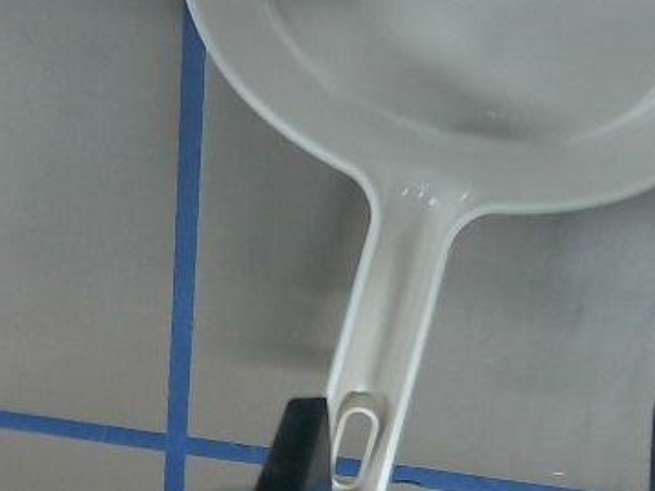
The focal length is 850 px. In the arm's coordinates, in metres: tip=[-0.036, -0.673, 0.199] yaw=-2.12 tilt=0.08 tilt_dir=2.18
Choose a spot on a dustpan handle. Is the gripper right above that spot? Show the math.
Dustpan handle: at (416, 219)
Spot straight below the gripper: (488, 203)
Gap right in the image ≈ -0.025 m
Gap up in the image ≈ 0.000 m
Image right, in the arm's axes = (cos(yaw), sin(yaw)) = (cos(-2.12), sin(-2.12)) = (-0.522, -0.853)
Image up, in the arm's axes = (-sin(yaw), cos(yaw)) = (0.853, -0.522)
Move = gap right × image right + gap up × image up = -0.025 × (-0.522, -0.853) + 0.000 × (0.853, -0.522) = (0.013, 0.021) m
Target = tip + move = (-0.036, -0.673) + (0.013, 0.021) = (-0.023, -0.652) m
Distance to move = √(0.013² + 0.021²) = 0.025 m
Lined up (within 0.02 m)? 0.025 ≥ 0.02, so no
